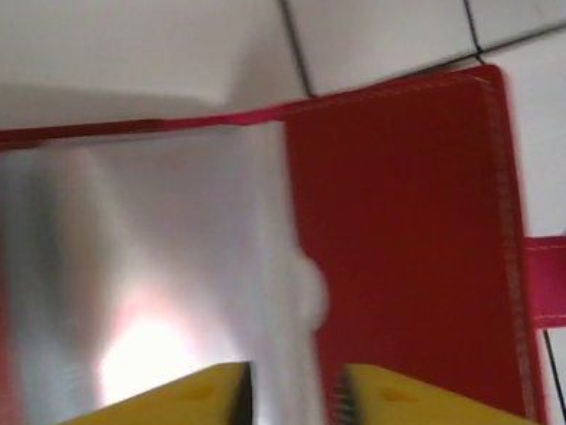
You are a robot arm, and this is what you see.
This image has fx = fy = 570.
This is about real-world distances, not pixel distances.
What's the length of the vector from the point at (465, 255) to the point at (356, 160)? In the real scene, the point at (465, 255) and the point at (356, 160) are separated by 3.5 centimetres, point to point.
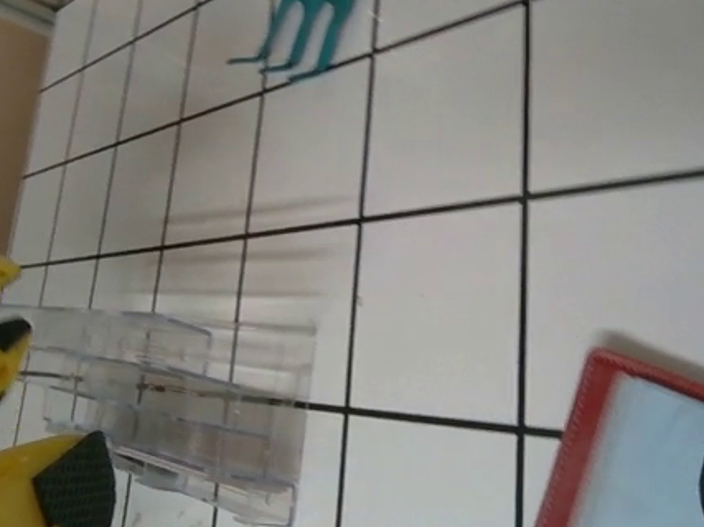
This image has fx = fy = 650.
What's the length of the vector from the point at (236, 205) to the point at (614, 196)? In the real scene, the point at (236, 205) and the point at (614, 196) are separated by 25.5 centimetres, point to point.
